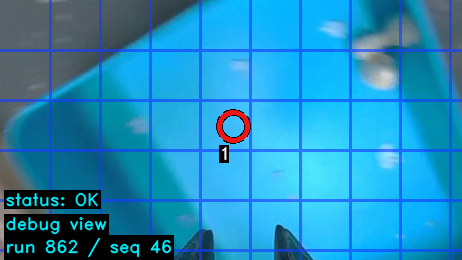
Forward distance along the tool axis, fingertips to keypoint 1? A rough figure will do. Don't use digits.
Ninety-six millimetres.

